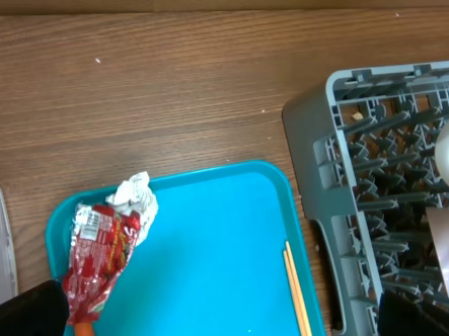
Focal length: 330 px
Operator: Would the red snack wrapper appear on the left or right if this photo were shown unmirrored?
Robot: Left
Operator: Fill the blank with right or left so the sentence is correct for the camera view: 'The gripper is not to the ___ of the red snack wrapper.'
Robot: Left
